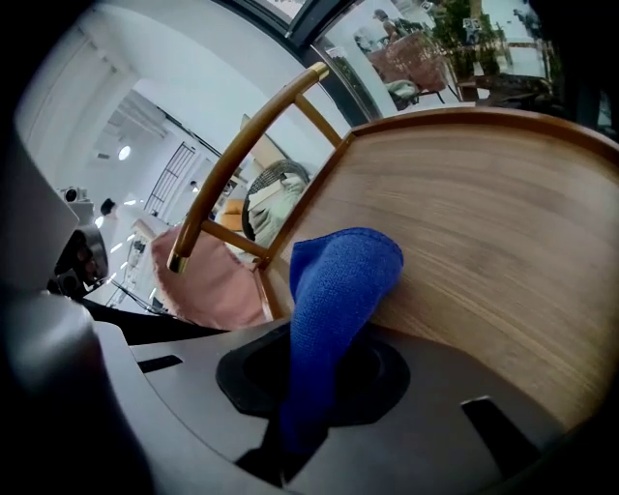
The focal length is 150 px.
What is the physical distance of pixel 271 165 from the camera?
2.703ft

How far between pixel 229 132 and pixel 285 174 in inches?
30.58

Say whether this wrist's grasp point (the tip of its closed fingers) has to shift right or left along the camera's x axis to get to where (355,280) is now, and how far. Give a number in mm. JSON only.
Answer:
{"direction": "right", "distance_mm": 25}

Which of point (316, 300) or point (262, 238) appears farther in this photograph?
point (262, 238)

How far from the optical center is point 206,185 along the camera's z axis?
15.4cm

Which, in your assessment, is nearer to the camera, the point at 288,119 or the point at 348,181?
the point at 348,181

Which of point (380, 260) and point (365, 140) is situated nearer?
point (380, 260)

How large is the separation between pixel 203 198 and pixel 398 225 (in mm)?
221

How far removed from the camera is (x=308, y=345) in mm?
66

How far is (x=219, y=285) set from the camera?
1.612 feet

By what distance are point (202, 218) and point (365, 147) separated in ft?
0.81

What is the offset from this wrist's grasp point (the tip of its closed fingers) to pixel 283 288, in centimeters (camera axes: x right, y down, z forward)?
(-3.3, -0.2, 6.6)

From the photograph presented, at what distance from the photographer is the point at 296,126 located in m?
0.51

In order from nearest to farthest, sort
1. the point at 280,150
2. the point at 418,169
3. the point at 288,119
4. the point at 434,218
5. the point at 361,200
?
the point at 434,218 < the point at 418,169 < the point at 361,200 < the point at 288,119 < the point at 280,150

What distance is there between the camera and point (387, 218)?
11.6cm

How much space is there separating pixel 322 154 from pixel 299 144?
0.14 m

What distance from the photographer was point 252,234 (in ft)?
2.80

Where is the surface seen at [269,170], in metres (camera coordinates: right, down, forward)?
(-0.297, -0.475, 0.829)

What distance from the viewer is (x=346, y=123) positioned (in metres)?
0.60

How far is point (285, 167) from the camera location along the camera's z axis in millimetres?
797

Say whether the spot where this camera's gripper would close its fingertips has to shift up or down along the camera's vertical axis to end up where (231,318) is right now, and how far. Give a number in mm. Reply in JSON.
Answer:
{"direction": "down", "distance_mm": 218}

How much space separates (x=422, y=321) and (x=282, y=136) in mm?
896

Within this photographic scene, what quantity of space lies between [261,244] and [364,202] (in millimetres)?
677

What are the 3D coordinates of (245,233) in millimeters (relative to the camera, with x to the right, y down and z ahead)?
(-454, -83, 870)

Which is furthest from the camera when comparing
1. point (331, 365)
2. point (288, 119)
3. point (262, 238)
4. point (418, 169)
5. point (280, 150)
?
point (280, 150)

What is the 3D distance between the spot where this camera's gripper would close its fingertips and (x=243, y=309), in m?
0.54

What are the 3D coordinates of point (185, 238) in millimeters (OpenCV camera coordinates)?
(-175, -11, 156)
